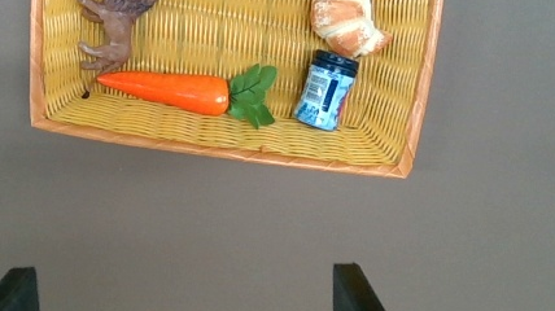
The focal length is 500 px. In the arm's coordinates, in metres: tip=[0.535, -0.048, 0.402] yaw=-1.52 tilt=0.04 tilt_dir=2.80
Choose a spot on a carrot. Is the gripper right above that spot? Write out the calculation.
Carrot: at (210, 95)
Where the gripper would land: (212, 93)
Gap right in the picture ≈ -0.001 m
Gap up in the picture ≈ -0.002 m
Picture right, in the arm's axes = (cos(yaw), sin(yaw)) = (cos(-1.52), sin(-1.52)) = (0.051, -0.999)
Picture up, in the arm's axes = (-sin(yaw), cos(yaw)) = (0.999, 0.051)
Move = gap right * picture right + gap up * picture up = -0.001 * (0.051, -0.999) + (-0.002) * (0.999, 0.051) = (-0.002, 0.001) m
Target = tip + move = (0.535, -0.048) + (-0.002, 0.001) = (0.533, -0.047) m
Length of the move = sqrt((-0.002)^2 + 0.001^2) = 0.002 m
Lined up (within 0.02 m)? 0.002 < 0.02, so yes
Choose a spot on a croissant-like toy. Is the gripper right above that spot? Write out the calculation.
Croissant-like toy: at (340, 16)
Where the gripper would land: (212, 93)
Gap right in the picture ≈ 0.129 m
Gap up in the picture ≈ 0.079 m
Picture right, in the arm's axes = (cos(yaw), sin(yaw)) = (cos(-1.52), sin(-1.52)) = (0.051, -0.999)
Picture up, in the arm's axes = (-sin(yaw), cos(yaw)) = (0.999, 0.051)
Move = gap right * picture right + gap up * picture up = 0.129 * (0.051, -0.999) + 0.079 * (0.999, 0.051) = (0.086, -0.125) m
Target = tip + move = (0.535, -0.048) + (0.086, -0.125) = (0.621, -0.173) m
Length of the move = sqrt(0.086^2 + (-0.125)^2) = 0.152 m
Lined up (within 0.02 m)? 0.152 >= 0.02, so no
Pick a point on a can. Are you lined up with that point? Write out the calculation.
Can: at (331, 75)
Where the gripper would land: (212, 93)
Gap right in the picture ≈ 0.122 m
Gap up in the picture ≈ 0.019 m
Picture right, in the arm's axes = (cos(yaw), sin(yaw)) = (cos(-1.52), sin(-1.52)) = (0.051, -0.999)
Picture up, in the arm's axes = (-sin(yaw), cos(yaw)) = (0.999, 0.051)
Move = gap right * picture right + gap up * picture up = 0.122 * (0.051, -0.999) + 0.019 * (0.999, 0.051) = (0.025, -0.121) m
Target = tip + move = (0.535, -0.048) + (0.025, -0.121) = (0.560, -0.169) m
Length of the move = sqrt(0.025^2 + (-0.121)^2) = 0.124 m
Lined up (within 0.02 m)? 0.124 >= 0.02, so no
